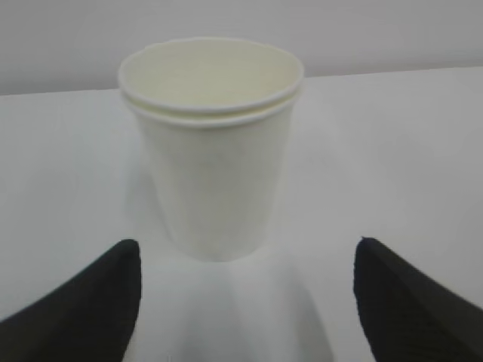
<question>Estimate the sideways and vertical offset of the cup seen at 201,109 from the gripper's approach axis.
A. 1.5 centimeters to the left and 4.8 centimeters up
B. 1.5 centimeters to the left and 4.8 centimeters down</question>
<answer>A. 1.5 centimeters to the left and 4.8 centimeters up</answer>
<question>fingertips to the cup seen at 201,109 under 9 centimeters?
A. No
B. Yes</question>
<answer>B. Yes</answer>
